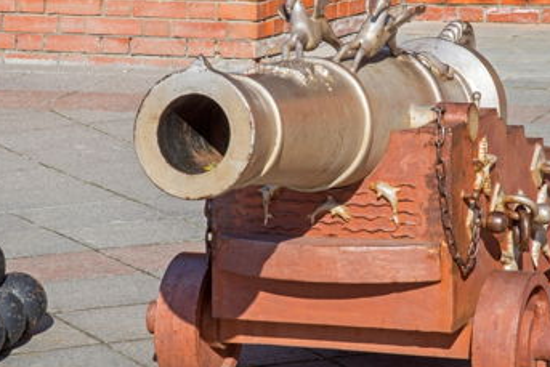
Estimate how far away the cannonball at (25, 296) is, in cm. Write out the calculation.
Opposite edges: (7, 273), (39, 331)
Real span ≈ 24.4 cm
Span in the image = √((39 - 7)² + (331 - 273)²) = 66 px
Focal length ≈ 2530 px
Distance from the camera = focal length · real span / span in the image = 2530 · 24.4 / 66 = 935.3 cm
